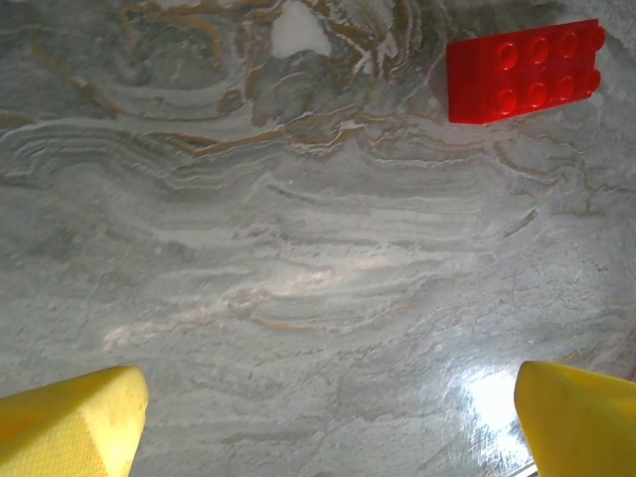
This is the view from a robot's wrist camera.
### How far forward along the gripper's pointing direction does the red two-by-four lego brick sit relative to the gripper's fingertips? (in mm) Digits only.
90

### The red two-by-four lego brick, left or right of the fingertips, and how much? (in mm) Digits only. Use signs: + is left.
-67

